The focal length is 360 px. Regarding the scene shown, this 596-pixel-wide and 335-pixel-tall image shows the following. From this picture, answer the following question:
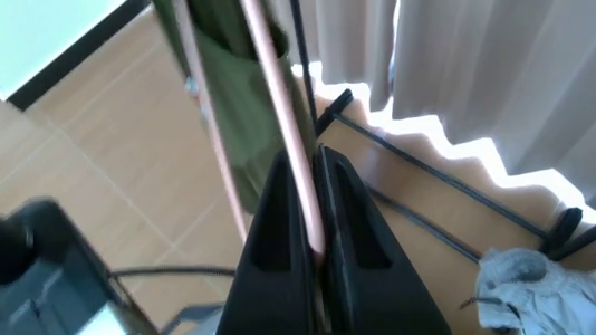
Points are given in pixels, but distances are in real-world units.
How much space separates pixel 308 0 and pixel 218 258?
801mm

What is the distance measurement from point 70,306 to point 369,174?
0.850 m

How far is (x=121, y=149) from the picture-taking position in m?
1.396

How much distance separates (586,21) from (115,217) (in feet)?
4.489

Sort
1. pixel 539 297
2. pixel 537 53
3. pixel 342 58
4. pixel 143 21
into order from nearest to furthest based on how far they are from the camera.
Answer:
1. pixel 539 297
2. pixel 537 53
3. pixel 342 58
4. pixel 143 21

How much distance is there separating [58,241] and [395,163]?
881 mm

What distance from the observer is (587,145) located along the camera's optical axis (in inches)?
35.34

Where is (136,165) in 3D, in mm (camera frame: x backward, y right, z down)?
(-1347, -600, -6)

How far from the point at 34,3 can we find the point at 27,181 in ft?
2.407

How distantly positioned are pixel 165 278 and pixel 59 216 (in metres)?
0.704

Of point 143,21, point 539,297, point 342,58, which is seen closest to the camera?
point 539,297

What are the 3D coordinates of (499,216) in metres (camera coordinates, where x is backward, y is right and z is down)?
(-0.983, 0.529, 0.128)

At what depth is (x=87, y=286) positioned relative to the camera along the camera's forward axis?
43.0cm

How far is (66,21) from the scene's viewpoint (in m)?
1.590

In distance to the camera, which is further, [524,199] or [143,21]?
[143,21]

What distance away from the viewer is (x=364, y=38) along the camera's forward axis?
3.268ft

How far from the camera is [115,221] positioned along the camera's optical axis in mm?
1262

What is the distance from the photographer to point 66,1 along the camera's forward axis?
154.8 centimetres

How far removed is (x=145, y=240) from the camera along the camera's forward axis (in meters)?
1.205

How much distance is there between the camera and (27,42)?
1.533 m

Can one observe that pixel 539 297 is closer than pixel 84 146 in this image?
Yes

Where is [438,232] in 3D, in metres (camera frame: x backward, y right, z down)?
(-0.985, 0.370, 0.173)
